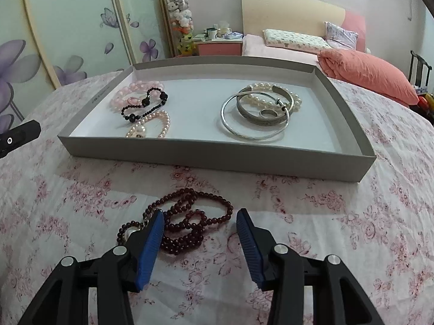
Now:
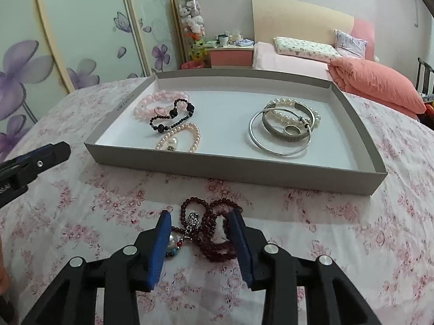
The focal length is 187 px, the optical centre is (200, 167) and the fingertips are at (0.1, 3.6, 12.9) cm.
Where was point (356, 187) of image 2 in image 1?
[340, 172]
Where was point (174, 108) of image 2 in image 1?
[146, 97]
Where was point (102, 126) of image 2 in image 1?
[76, 119]
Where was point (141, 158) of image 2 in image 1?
[109, 147]
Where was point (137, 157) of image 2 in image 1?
[106, 146]
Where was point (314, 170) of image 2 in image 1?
[291, 153]
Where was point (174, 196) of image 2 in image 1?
[138, 185]
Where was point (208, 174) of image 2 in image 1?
[173, 161]
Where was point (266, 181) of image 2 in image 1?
[235, 166]
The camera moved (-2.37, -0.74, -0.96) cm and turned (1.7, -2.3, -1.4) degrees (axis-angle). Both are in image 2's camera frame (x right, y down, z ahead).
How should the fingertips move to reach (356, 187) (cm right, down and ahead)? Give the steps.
In image 1: (340, 172)
Lens distortion: too large to triangulate
Estimated depth ≈ 12.5 cm
Right of the camera ≈ 14.2 cm
Down from the camera ≈ 1.8 cm
Offset = (right, down, depth) − fingertips = (14.2, 1.8, 12.5) − (0.1, 3.6, 12.9) = (14.1, -1.8, -0.4) cm
Is that point where the fingertips would close? no
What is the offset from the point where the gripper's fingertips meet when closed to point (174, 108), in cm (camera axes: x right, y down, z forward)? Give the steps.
In image 1: (146, 97)
Lens distortion: too large to triangulate
Estimated depth ≈ 23.8 cm
Right of the camera ≈ -3.5 cm
Down from the camera ≈ -7.9 cm
Offset = (right, down, depth) − fingertips = (-3.5, -7.9, 23.8) − (0.1, 3.6, 12.9) = (-3.6, -11.5, 10.9) cm
Is that point where the fingertips would close? no
